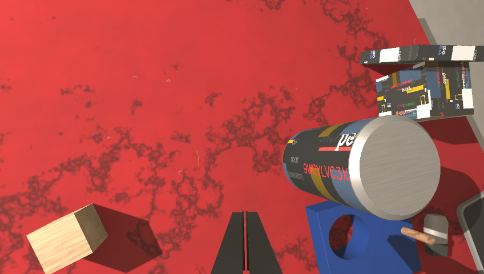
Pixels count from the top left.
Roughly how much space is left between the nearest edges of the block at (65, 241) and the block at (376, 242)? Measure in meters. roughly 0.191 m
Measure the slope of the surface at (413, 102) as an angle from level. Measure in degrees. roughly 90 deg
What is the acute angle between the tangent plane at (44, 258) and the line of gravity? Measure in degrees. roughly 90 deg
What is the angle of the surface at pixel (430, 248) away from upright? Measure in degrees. roughly 1 deg
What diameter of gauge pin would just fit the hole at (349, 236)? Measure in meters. roughly 0.044 m
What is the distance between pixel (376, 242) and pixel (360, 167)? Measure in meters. roughly 0.152 m
